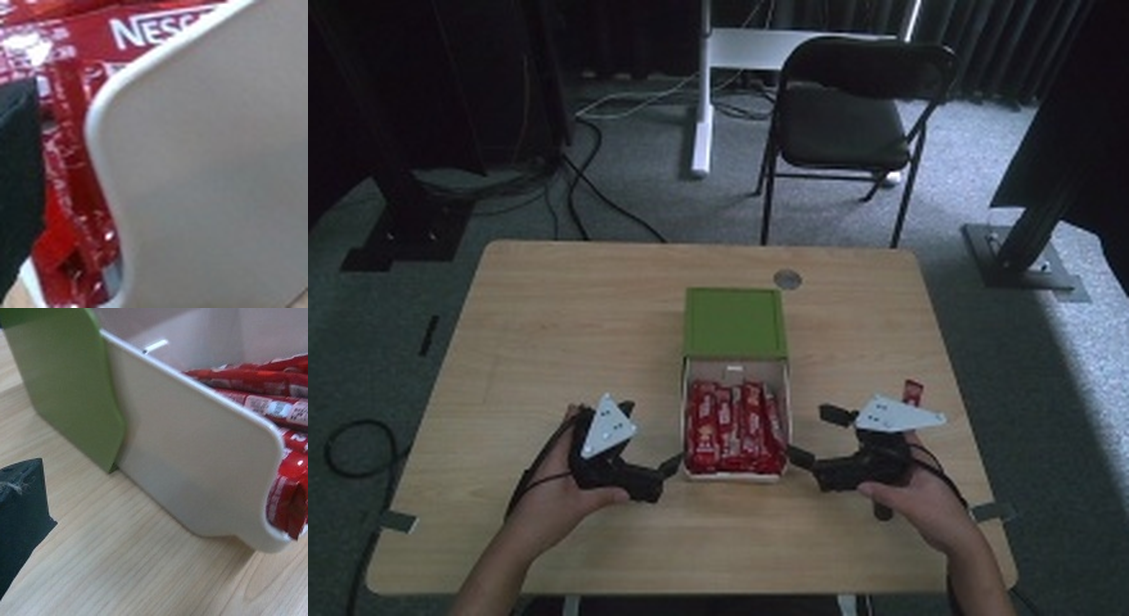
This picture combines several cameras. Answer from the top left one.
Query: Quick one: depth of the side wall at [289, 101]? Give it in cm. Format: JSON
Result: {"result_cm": 12.9}
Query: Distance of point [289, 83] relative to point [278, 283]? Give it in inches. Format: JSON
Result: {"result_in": 2.7}
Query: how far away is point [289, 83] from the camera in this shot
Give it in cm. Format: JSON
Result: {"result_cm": 12.5}
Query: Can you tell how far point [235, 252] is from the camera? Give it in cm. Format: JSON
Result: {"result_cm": 15.0}
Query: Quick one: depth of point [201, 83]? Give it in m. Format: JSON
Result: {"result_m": 0.111}
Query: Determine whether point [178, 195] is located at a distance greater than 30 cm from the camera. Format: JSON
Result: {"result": false}
